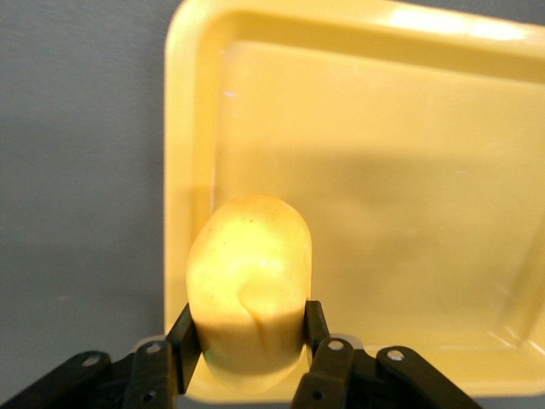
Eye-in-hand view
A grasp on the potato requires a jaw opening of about 5.4 cm.
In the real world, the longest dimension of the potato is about 8.3 cm.
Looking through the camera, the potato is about 13.3 cm away.
